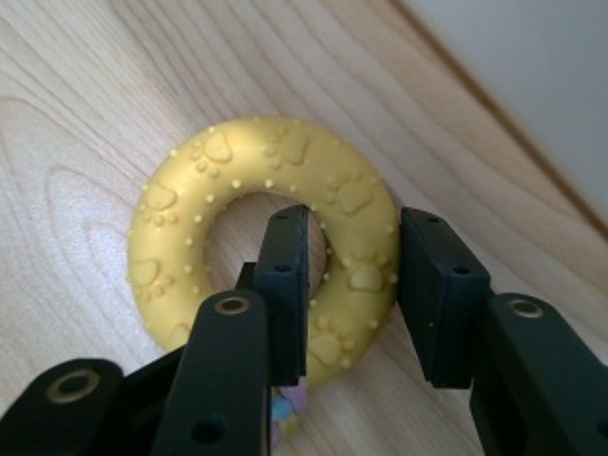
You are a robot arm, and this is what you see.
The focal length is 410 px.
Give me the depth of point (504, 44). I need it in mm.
130
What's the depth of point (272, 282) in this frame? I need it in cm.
7.4
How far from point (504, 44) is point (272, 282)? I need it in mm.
114
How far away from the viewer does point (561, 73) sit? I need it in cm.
12.8
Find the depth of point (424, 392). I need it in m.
0.114
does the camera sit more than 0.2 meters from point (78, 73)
no
